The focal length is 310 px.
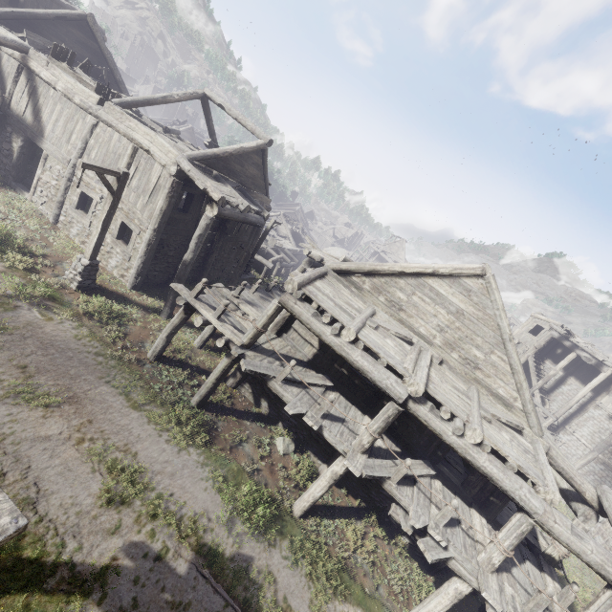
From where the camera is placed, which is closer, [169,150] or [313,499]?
[313,499]

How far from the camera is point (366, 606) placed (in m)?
8.13

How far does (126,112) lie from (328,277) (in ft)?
39.5

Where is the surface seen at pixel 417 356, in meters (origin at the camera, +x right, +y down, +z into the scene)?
(3.42, 1.54, 9.40)

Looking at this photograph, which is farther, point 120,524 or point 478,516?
point 478,516

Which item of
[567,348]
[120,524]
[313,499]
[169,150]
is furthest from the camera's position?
[567,348]

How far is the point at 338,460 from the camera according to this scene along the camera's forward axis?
29.2 ft

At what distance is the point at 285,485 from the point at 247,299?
6.97m

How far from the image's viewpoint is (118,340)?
10.6 meters

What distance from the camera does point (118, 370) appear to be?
9.59m

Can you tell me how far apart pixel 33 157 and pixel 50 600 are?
2195 centimetres

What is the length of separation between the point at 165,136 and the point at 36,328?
36.7 ft

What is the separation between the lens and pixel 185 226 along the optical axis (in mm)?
14312

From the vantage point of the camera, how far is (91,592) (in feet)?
17.9

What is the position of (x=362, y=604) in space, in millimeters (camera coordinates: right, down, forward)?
(1508, 7919, 8109)

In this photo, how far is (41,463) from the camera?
6.51m

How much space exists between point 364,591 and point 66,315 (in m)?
12.4

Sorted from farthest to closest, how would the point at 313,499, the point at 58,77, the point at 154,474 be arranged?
the point at 58,77
the point at 313,499
the point at 154,474

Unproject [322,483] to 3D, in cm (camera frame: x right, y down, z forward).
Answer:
(49, 519, 895)

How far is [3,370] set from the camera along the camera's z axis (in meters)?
7.59

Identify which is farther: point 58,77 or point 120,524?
point 58,77

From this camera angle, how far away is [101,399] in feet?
27.7

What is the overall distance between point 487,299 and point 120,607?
11367 millimetres
